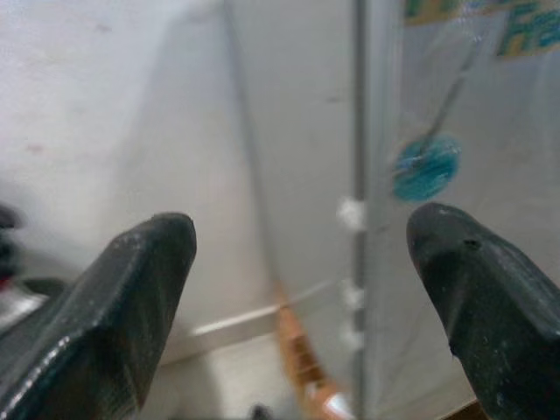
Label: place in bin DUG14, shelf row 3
- The round blue sticker at pixel 424,167: more than 14 cm from the lens or not? Return a boolean.
- True
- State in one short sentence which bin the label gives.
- The label gives bin DUG14.
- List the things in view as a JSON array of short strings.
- ["black gripper fingers", "white wall", "pale upright panel", "round teal patch", "yellow and teal markings", "long orange-brown object", "light floor"]
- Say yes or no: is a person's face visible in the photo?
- No, no face is visible.
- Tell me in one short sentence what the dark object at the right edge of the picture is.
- It is a black gripper finger.
